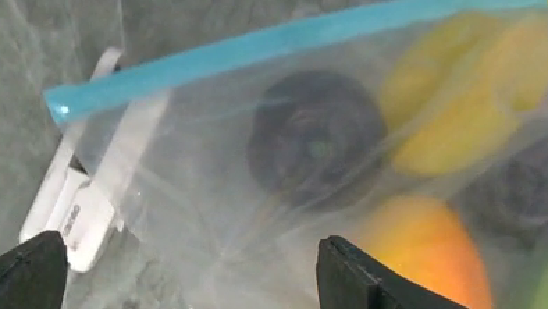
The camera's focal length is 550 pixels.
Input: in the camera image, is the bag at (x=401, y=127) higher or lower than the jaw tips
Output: In the camera image, the bag at (x=401, y=127) appears higher than the jaw tips.
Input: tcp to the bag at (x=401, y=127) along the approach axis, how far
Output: The fingertips would draw even with the bag at (x=401, y=127) after a forward move of 94 mm.
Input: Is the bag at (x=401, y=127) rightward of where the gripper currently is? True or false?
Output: true
